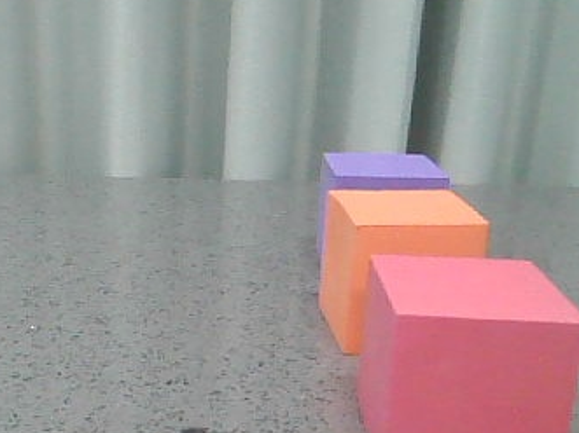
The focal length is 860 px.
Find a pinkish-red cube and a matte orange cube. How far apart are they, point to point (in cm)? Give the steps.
Pinkish-red cube: at (476, 344), depth ≈ 27.7 cm
Matte orange cube: at (429, 222), depth ≈ 37.3 cm
Offset across the image ≈ 5.0 cm
Depth offset = 37.3 − 27.7 = 9.6 cm
Straight-line distance = √(offset across the image² + depth offset²) = √(5.0² + 9.6²) = 10.8 cm
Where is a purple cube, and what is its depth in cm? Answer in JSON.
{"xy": [375, 171], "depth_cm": 46.9}
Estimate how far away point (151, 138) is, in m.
0.705
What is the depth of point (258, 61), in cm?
67.0
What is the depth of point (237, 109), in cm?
68.9
